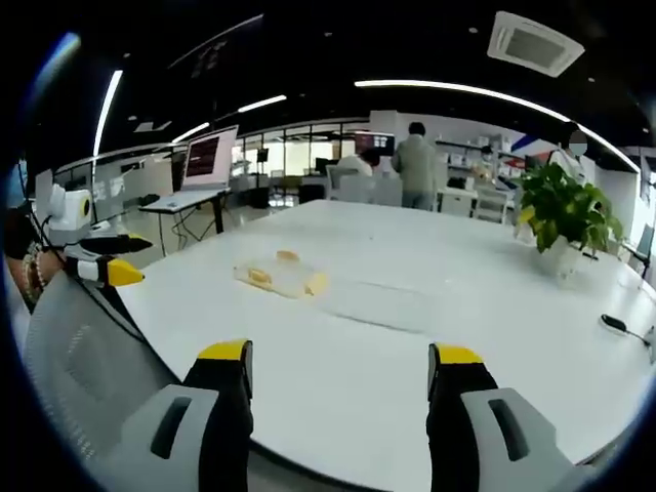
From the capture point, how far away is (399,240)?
65.3 cm

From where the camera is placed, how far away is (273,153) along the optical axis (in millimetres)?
5770

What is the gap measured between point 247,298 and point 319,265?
0.182 metres

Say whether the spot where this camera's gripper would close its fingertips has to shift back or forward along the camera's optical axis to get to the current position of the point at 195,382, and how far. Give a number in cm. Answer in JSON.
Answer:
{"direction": "back", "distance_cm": 6.9}

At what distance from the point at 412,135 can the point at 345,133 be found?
162.38 inches

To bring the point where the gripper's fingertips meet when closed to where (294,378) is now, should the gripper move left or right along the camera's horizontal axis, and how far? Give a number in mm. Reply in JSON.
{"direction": "left", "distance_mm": 58}

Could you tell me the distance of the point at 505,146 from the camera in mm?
4314

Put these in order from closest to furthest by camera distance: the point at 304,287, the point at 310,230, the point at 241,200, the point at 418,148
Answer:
the point at 304,287
the point at 310,230
the point at 418,148
the point at 241,200

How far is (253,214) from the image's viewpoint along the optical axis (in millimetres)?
4524

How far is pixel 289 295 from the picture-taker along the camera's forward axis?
0.367m

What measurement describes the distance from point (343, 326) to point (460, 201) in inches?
121.49

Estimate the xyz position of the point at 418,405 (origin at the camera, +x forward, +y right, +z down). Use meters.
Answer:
(0.171, 0.086, 0.162)

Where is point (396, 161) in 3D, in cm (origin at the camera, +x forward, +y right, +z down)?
(252.4, 76.3, -112.1)

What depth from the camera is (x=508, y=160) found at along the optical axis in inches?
171.60

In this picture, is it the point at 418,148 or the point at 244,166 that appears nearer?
the point at 418,148

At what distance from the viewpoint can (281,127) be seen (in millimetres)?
5586

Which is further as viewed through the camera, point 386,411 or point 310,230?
point 310,230

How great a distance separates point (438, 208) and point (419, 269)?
2811 mm

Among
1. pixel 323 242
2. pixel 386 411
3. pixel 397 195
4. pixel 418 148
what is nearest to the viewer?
pixel 386 411

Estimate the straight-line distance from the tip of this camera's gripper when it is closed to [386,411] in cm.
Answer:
12.1

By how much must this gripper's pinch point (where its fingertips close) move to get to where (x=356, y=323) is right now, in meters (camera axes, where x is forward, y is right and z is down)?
(0.177, 0.018, 0.053)

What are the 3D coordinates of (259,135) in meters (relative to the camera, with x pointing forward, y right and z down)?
(5.636, -2.308, -3.450)

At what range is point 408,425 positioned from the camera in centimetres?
14.9

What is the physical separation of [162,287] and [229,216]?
4.548 metres

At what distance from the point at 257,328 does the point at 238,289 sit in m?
0.122

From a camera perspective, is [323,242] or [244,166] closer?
[323,242]

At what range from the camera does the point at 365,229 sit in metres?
0.759
